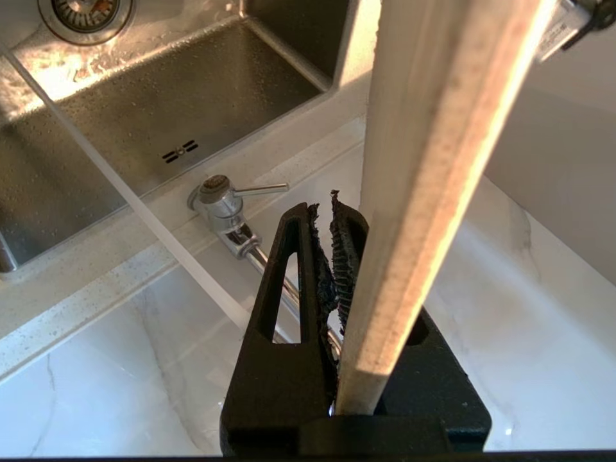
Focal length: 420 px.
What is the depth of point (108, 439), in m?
0.477
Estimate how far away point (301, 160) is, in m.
0.682
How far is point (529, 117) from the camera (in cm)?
60.1
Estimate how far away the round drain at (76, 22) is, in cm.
52.5
